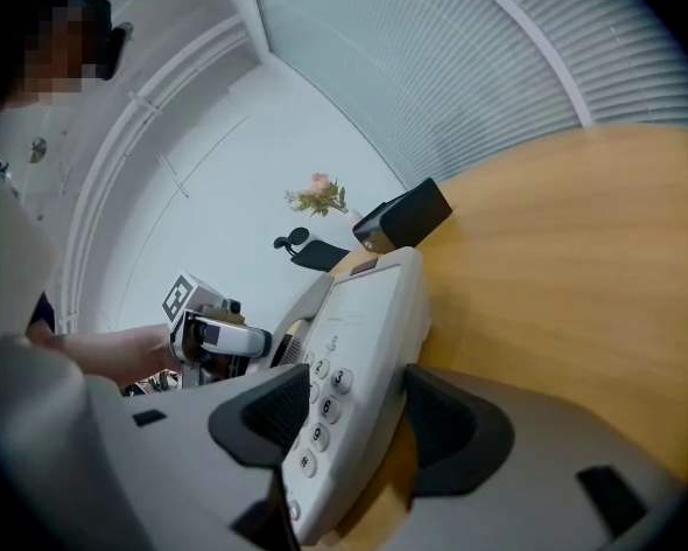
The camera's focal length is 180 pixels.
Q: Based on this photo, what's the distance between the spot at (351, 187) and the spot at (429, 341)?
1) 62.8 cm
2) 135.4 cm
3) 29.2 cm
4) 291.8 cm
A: 2
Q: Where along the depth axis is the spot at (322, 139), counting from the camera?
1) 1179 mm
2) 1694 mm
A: 1
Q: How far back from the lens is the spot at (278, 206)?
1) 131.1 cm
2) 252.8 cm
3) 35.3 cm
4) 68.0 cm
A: 1
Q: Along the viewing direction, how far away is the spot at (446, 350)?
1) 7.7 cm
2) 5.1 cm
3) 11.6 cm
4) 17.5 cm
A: 3
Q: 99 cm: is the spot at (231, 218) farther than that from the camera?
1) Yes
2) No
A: 1
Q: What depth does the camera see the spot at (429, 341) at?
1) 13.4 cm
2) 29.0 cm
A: 1
